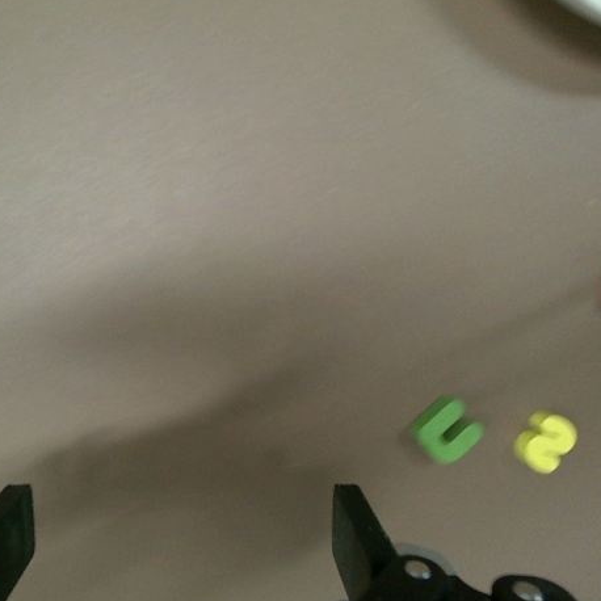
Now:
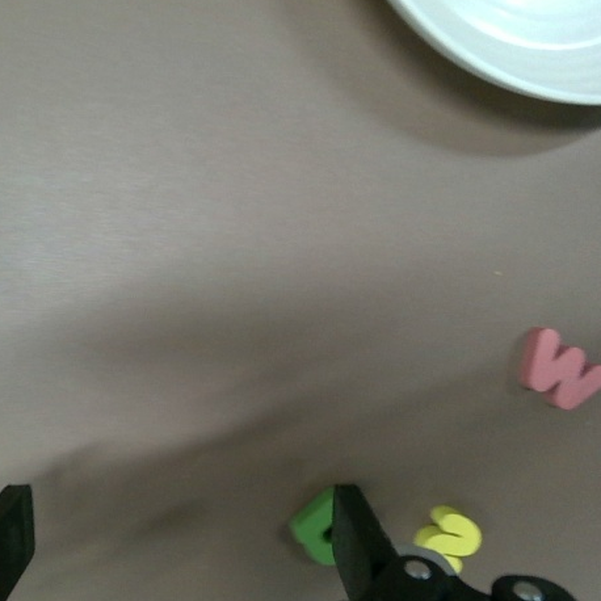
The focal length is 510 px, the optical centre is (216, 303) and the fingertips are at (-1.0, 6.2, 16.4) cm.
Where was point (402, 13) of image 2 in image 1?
out of view
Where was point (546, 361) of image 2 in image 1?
out of view
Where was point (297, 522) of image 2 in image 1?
[417, 426]
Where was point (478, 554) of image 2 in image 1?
[573, 452]
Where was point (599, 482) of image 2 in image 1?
out of view
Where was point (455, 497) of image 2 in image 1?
[554, 403]
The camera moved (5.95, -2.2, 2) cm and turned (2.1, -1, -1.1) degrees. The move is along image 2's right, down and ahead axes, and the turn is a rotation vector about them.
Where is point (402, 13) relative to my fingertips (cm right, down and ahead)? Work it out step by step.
Match in image 1: out of view, so can't triangulate
Depth ≈ 17.8 cm
Right of the camera = (x − centre x) × depth ÷ focal length = (402 − 216) × 17.8 ÷ 510 = 6.5 cm
Down from the camera = (y − centre y) × depth ÷ focal length = (13 − 303) × 17.8 ÷ 510 = -10.1 cm
Offset = (right, down, depth) − fingertips = (6.5, -10.1, 17.8) − (-1.0, 6.2, 16.4) = (7.5, -16.3, 1.4) cm
Would closing now pinch that exact spot? no
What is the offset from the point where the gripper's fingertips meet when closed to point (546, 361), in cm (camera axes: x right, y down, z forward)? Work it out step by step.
Match in image 1: out of view, so can't triangulate
Depth ≈ 20.1 cm
Right of the camera = (x − centre x) × depth ÷ focal length = (546 − 216) × 20.1 ÷ 510 = 13.0 cm
Down from the camera = (y − centre y) × depth ÷ focal length = (361 − 303) × 20.1 ÷ 510 = 2.3 cm
Offset = (right, down, depth) − fingertips = (13.0, 2.3, 20.1) − (-1.0, 6.2, 16.4) = (14.0, -3.9, 3.7) cm
Would closing now pinch that exact spot? no
